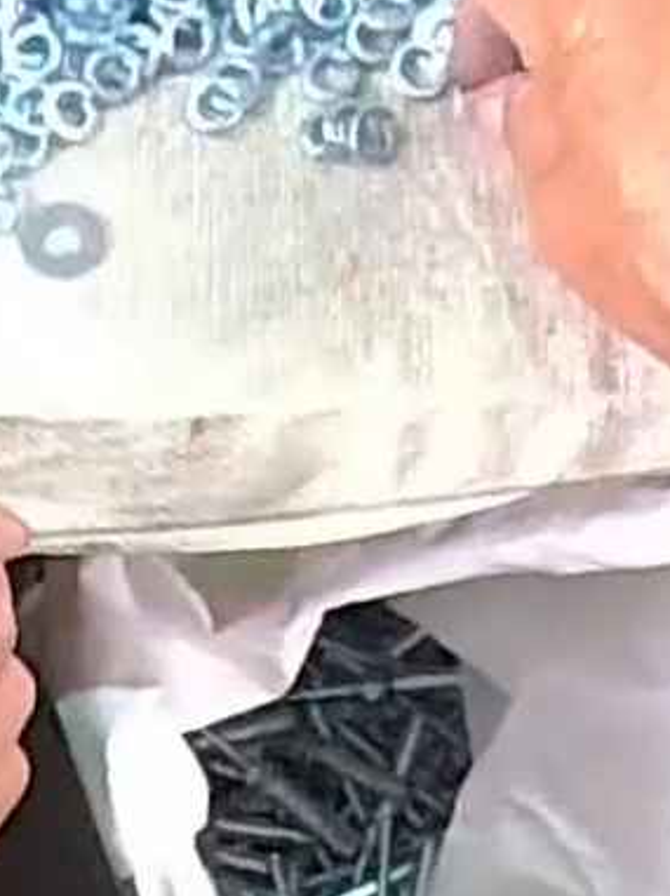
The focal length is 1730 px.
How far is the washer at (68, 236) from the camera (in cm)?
38.7
